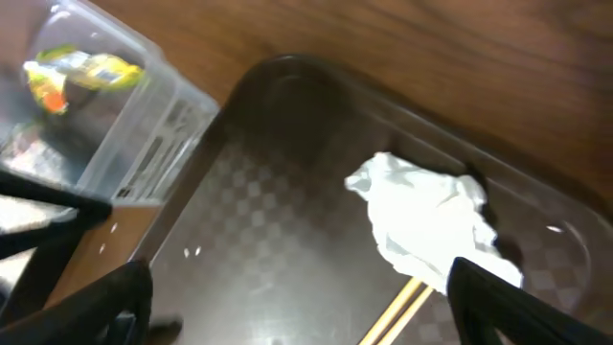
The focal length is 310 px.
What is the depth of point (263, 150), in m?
0.269
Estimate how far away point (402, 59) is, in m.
0.250
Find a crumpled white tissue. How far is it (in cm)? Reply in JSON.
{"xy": [427, 225], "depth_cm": 20.7}
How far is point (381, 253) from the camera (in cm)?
22.9
